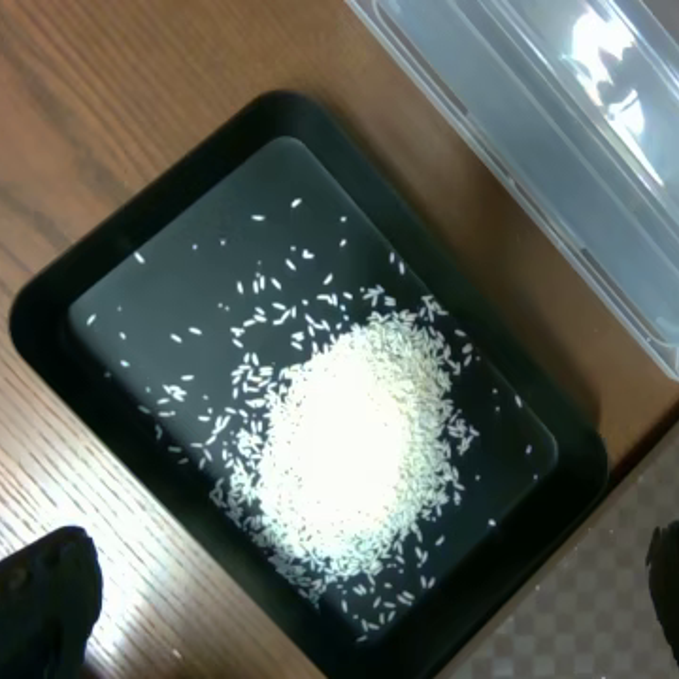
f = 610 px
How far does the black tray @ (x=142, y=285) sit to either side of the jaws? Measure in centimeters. left 12.2
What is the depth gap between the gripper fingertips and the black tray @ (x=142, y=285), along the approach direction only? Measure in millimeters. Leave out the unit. 235
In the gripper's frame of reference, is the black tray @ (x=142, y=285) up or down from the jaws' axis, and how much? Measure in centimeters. down 4.5
